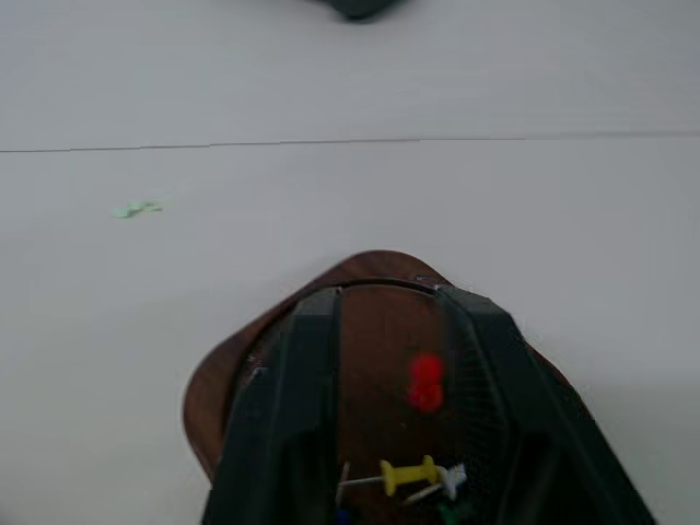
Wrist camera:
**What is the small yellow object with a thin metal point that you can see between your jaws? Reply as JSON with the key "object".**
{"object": "push pin"}

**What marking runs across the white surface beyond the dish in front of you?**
A thin dark line

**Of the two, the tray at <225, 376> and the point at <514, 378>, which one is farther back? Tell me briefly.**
The tray at <225, 376> lies farther out.

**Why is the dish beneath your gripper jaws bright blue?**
It isn't blue; it's brown.

